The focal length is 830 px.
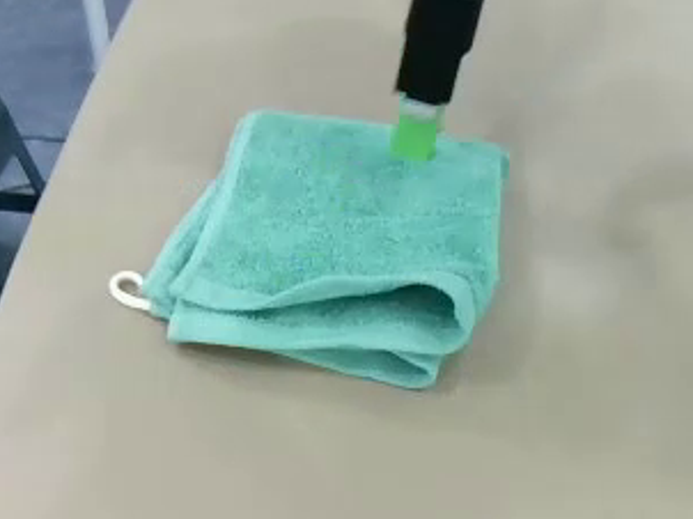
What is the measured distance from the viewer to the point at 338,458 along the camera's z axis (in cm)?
39.1

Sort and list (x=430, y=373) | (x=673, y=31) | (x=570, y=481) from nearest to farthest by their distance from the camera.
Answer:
(x=570, y=481)
(x=430, y=373)
(x=673, y=31)

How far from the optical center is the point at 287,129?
52.4 centimetres

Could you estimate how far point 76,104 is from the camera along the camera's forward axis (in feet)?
6.828

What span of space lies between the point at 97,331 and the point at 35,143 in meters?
1.687

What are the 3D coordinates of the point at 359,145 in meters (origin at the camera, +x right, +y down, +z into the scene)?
(0.007, -0.071, 0.518)

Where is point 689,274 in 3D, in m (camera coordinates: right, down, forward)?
(0.208, 0.006, 0.478)

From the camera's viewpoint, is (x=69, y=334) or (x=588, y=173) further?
(x=588, y=173)

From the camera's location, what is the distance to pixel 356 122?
53.1cm

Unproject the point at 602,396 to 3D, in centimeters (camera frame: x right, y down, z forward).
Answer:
(13.4, 7.0, 41.7)

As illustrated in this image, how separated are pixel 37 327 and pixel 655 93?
1.551 feet

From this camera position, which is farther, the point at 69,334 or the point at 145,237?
the point at 145,237

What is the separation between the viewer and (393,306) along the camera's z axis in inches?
17.27

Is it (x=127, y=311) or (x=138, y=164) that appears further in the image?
(x=138, y=164)

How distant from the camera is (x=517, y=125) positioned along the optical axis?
571 millimetres

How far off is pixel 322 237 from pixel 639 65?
0.325 meters

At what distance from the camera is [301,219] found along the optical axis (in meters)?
0.496

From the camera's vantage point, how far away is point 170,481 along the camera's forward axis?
1.252ft

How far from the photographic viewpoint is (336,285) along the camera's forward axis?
1.418ft

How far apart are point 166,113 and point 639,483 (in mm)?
398

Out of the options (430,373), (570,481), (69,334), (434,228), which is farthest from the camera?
(434,228)

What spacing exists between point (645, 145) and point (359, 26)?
248mm

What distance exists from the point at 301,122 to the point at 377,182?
0.067m
